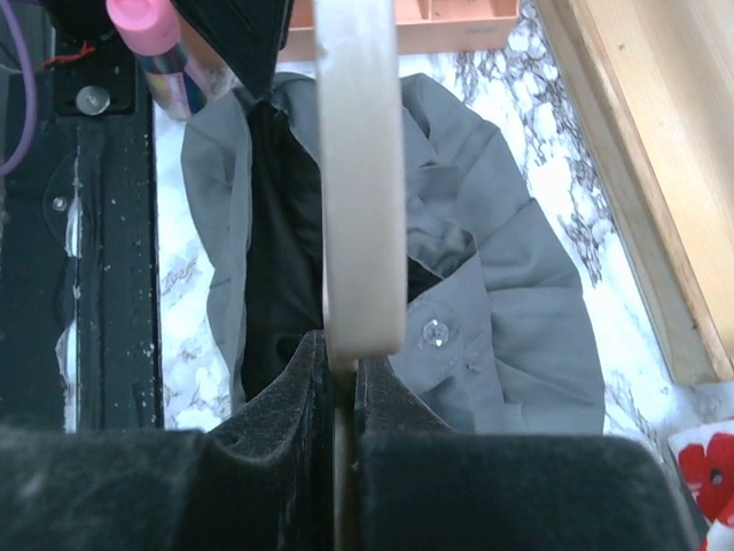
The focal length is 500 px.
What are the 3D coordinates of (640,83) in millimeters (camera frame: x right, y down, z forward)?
(271, -191, 490)

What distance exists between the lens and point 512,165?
1.457 ft

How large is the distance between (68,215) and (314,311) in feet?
0.818

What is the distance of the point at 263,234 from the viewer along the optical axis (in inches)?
13.69

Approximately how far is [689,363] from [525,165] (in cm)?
21.8

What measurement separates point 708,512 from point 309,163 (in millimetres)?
380

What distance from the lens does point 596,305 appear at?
437mm

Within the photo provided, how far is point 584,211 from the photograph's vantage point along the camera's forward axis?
1.502 feet

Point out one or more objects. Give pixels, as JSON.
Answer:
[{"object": "skirt", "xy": [497, 299]}, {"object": "hanger bar", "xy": [359, 172]}]

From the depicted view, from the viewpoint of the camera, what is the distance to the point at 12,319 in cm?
40.4

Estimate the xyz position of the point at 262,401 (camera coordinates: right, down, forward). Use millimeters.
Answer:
(-19, 23, 91)

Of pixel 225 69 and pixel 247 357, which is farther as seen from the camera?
pixel 225 69

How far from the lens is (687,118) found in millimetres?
483

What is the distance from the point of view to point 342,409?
0.314 feet

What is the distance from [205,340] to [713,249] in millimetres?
459

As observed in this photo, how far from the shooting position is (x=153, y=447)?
0.033 m

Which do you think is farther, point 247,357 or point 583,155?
point 583,155

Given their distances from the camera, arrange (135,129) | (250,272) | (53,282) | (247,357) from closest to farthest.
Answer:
(247,357) → (250,272) → (53,282) → (135,129)
